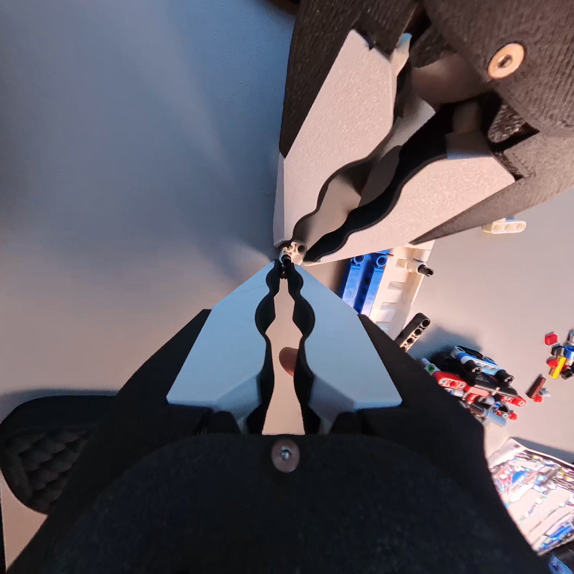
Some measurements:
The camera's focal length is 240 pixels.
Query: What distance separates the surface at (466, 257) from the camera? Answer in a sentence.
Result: From where the picture was taken, the surface at (466, 257) is about 171 millimeters away.
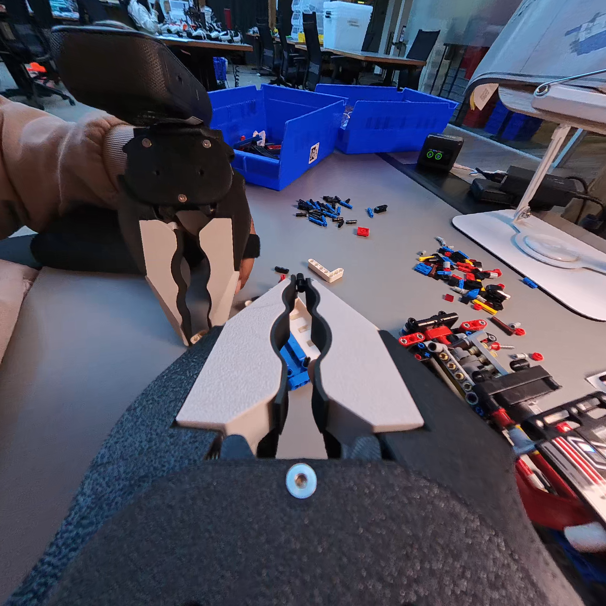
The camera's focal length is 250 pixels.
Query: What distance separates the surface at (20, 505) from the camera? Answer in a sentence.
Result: From where the picture was taken, the surface at (20, 505) is about 139 millimeters away.
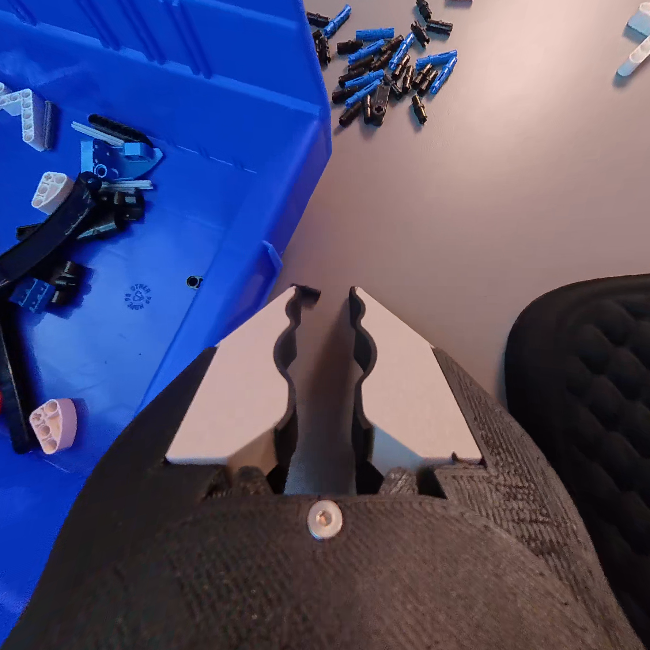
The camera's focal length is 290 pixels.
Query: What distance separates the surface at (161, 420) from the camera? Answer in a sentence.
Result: From where the picture was taken, the surface at (161, 420) is about 72 millimeters away.
